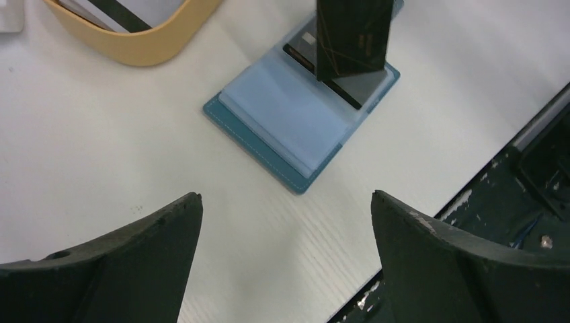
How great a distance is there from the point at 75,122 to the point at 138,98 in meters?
0.045

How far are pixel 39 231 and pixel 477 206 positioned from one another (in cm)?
33.5

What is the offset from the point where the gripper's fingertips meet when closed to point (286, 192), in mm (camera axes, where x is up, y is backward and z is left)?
(-5, -76, 1)

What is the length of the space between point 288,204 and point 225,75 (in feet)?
0.392

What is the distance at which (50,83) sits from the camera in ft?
0.693

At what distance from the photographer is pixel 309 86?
244 millimetres

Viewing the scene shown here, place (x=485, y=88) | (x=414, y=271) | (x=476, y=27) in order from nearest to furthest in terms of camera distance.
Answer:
(x=414, y=271)
(x=485, y=88)
(x=476, y=27)

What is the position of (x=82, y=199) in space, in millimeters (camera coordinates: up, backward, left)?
(-25, -195, 140)

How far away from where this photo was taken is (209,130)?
226 mm

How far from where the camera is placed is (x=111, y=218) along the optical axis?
195 millimetres

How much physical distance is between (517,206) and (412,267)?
9.21 inches

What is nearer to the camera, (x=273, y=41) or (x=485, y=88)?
(x=273, y=41)

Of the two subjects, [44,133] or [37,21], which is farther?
[37,21]

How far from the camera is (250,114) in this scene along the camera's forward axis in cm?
22.5

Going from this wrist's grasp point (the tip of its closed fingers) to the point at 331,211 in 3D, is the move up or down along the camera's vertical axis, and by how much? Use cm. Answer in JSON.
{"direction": "down", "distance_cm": 2.0}

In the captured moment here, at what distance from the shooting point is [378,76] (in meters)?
0.262

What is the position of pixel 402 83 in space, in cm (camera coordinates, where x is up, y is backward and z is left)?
(7.6, -27.9, -10.9)

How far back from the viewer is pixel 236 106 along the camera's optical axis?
0.746 feet

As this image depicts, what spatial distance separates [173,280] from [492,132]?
1.022ft

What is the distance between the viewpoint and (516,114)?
11.81 inches

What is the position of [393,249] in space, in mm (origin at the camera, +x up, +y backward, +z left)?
(-35, -116, -41)

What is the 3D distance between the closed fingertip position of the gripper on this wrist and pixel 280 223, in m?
0.074

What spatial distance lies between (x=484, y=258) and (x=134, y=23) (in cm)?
24.4

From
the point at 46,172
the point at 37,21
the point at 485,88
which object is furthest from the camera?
the point at 485,88

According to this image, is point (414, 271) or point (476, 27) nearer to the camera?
point (414, 271)

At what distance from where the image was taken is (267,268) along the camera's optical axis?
20.7 centimetres

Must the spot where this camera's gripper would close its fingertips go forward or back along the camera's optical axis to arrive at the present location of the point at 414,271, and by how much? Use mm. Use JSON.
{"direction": "back", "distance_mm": 52}
